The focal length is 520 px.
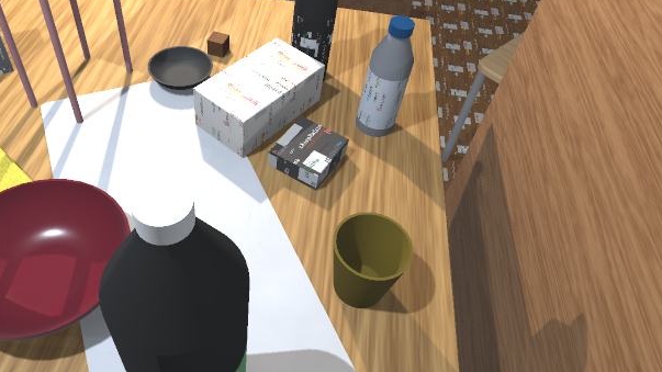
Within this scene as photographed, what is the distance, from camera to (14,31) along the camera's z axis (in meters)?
0.791

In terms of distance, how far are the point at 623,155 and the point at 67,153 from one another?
2.215ft

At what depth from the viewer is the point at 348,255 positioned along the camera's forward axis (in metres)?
0.588

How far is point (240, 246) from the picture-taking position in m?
0.597

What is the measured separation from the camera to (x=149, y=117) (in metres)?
0.706

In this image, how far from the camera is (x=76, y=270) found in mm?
542

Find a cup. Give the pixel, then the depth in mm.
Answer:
[369, 256], 593 mm

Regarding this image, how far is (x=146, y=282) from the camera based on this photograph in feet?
0.853

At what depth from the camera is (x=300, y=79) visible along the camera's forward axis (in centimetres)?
70.0

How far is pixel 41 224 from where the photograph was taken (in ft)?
1.839

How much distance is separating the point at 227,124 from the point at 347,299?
266 millimetres

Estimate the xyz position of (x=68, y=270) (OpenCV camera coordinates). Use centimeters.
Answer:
(-28.2, 9.1, 54.1)

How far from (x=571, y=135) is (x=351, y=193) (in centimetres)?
32.8

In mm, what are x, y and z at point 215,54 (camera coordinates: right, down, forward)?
(-184, -211, 813)
